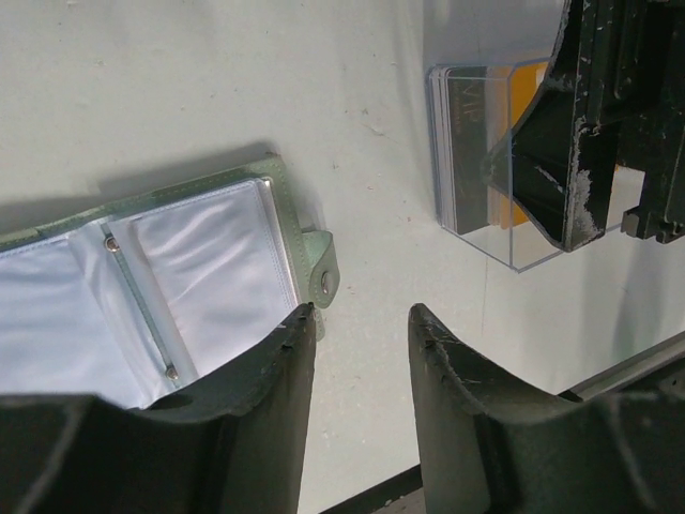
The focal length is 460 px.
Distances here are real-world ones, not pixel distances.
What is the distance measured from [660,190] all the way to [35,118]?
0.224m

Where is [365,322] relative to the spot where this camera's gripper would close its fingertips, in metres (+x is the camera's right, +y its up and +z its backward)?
(0.008, -0.019, -0.122)

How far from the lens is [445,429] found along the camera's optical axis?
0.261 feet

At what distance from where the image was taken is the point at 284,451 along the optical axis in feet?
0.312

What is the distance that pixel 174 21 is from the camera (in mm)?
181

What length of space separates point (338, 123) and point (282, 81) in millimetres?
33

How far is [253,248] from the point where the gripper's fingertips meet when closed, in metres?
0.084

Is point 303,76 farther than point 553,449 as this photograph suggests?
Yes

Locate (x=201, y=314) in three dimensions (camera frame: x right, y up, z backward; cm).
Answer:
(-6.5, -2.6, -21.6)

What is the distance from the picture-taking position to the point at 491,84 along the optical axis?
0.649 ft

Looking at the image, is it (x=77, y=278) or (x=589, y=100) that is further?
(x=77, y=278)

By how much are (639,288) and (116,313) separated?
0.389m

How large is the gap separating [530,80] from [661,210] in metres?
0.077

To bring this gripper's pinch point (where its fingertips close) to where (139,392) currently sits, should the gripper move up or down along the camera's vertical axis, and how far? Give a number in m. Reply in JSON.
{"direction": "down", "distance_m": 0.044}

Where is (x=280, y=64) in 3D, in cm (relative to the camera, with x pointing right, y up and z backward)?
(-2.7, 8.4, -20.2)

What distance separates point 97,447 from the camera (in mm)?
37

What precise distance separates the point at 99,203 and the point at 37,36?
62 mm

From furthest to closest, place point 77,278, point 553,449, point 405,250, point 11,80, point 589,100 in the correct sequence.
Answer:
1. point 405,250
2. point 77,278
3. point 11,80
4. point 589,100
5. point 553,449

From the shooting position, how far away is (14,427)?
34 millimetres

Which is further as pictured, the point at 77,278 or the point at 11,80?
the point at 77,278

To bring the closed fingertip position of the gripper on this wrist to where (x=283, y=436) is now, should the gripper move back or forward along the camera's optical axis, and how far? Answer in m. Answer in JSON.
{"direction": "back", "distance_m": 0.056}

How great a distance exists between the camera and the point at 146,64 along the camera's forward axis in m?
0.182

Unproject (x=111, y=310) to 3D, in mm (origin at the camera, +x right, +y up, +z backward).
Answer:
(-98, -23, -201)

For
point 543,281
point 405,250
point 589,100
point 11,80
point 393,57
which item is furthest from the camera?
point 543,281

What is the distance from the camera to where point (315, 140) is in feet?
0.721

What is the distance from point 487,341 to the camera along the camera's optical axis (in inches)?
12.61

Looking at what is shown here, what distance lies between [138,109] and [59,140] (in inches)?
1.23
